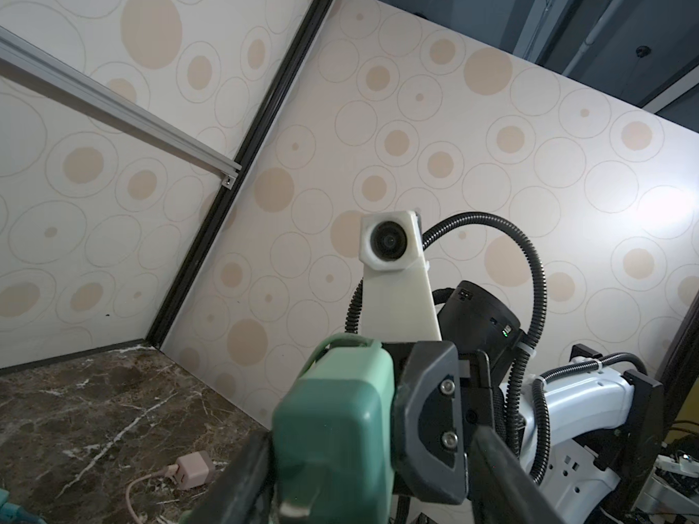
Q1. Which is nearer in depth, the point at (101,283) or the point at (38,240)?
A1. the point at (38,240)

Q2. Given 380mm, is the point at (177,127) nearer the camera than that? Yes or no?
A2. no

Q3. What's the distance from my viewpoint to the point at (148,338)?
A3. about 866mm

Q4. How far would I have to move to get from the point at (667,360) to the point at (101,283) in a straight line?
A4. about 1114mm

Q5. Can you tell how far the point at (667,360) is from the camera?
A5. about 648mm

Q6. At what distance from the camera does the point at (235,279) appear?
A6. about 867mm

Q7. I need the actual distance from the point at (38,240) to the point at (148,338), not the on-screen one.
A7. about 371mm

